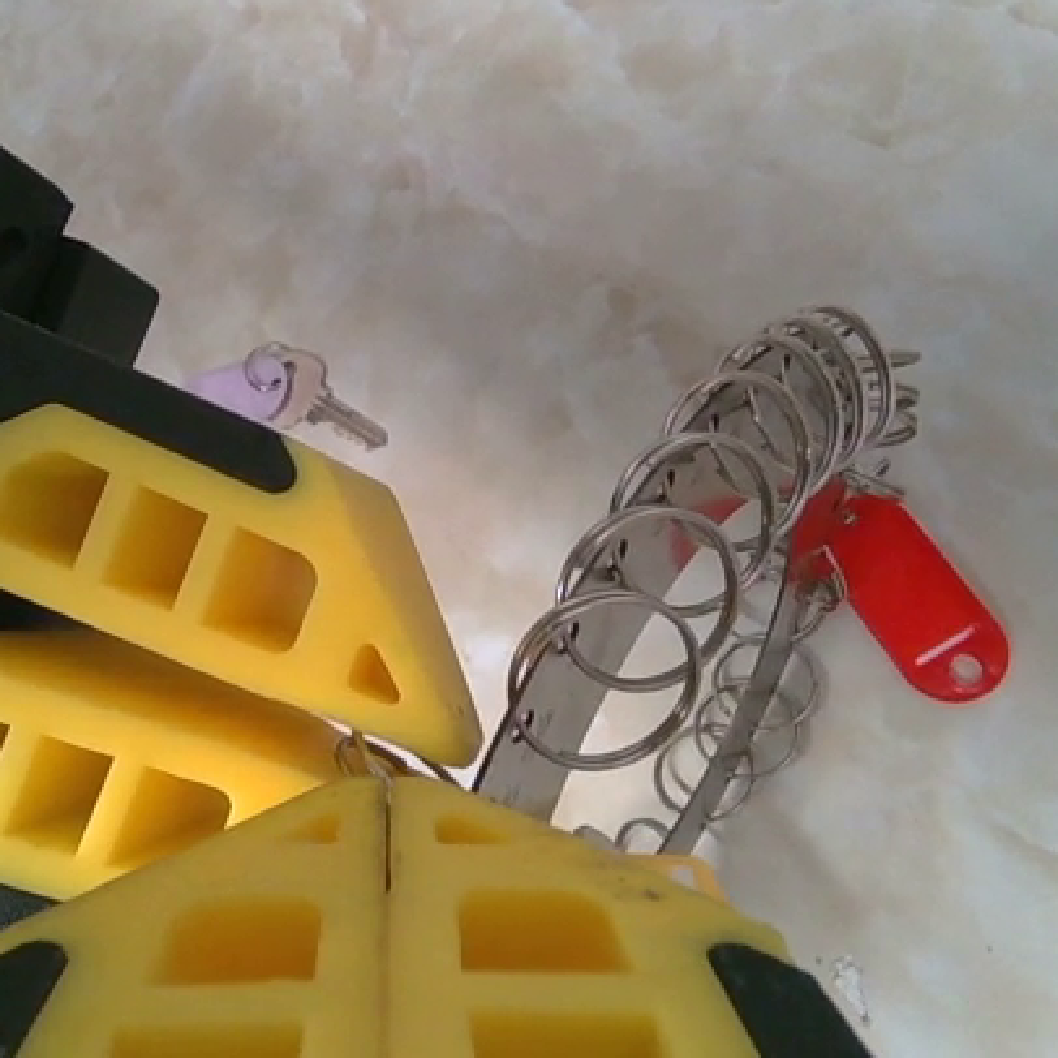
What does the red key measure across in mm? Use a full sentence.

For the red key, the width is 22 millimeters.

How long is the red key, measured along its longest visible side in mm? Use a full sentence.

In real life, the red key is about 47 millimeters long.

